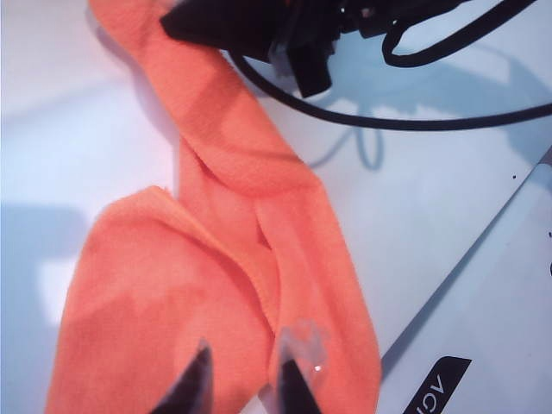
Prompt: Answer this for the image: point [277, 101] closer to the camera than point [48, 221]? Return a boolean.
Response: false

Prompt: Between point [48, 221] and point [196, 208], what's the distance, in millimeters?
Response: 72 mm

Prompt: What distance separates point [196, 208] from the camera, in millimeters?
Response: 215 mm

